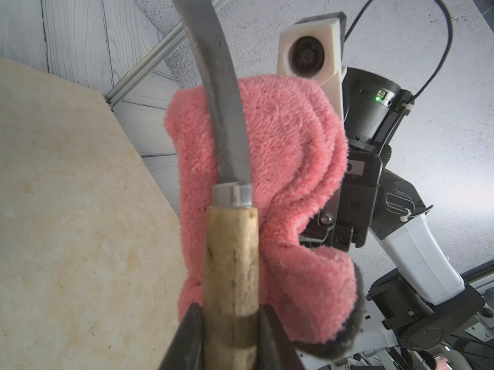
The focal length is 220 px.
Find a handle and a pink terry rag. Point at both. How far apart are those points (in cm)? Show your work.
Handle: pixel (230, 299), depth ≈ 7.1 cm
Pink terry rag: pixel (294, 125), depth ≈ 9.0 cm
Gap in the image plane ≈ 6.2 cm
Depth gap = 9.0 − 7.1 = 1.9 cm
Straight-line distance = √(gap in the image plane² + depth gap²) = √(6.2² + 1.9²) = 6.5 cm
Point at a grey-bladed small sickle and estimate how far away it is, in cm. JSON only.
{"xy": [214, 83], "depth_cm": 7.8}
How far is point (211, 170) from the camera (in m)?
0.088
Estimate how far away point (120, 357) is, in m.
0.328
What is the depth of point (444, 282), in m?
0.321
